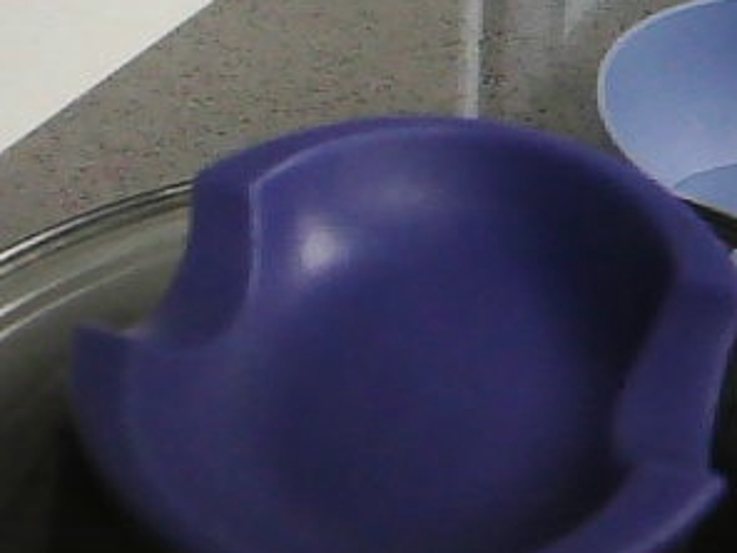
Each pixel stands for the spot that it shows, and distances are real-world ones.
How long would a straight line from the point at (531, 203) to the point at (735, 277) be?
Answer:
The point at (531, 203) and the point at (735, 277) are 22 mm apart.
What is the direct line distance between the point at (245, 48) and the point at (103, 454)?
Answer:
Going straight from the point at (245, 48) to the point at (103, 454) covers 422 mm.
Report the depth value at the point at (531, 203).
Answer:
From where the picture was taken, the point at (531, 203) is about 126 mm away.
